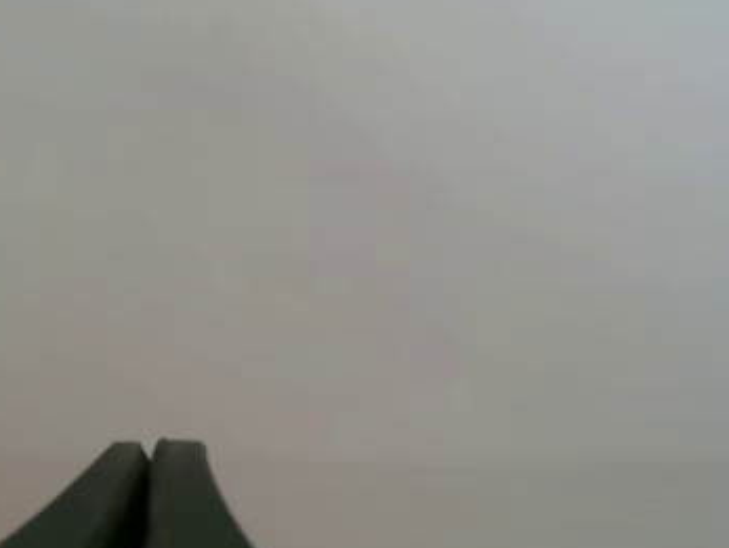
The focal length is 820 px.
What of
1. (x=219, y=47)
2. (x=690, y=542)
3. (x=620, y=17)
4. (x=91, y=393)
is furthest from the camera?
(x=91, y=393)

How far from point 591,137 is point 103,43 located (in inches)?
10.45

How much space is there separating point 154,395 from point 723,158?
1.157 feet

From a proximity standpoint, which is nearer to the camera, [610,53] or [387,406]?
[610,53]

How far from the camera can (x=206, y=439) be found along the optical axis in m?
0.528

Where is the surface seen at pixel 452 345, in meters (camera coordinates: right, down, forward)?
(0.047, 0.039, 0.466)

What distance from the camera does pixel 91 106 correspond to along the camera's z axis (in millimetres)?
458

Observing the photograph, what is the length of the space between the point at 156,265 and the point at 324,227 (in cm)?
11.1

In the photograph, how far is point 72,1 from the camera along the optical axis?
43.7 cm

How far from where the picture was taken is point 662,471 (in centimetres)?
46.7

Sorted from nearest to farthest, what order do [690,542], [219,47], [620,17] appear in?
[620,17]
[219,47]
[690,542]

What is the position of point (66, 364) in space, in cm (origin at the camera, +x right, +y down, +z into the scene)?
(-20.2, 6.2, 53.1)

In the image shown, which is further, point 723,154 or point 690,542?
point 690,542

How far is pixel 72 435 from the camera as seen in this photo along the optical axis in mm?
553

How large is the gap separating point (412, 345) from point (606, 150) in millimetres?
147

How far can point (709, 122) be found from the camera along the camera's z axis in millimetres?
398

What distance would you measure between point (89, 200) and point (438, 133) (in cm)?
21.4

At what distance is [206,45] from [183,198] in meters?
0.090

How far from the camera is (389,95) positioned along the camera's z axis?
0.422 meters

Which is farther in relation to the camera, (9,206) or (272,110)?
(9,206)

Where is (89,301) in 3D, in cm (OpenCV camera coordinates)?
(-17.8, 1.8, 50.9)

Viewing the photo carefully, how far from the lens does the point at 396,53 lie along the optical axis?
1.356 feet

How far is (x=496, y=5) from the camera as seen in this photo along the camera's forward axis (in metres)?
0.396
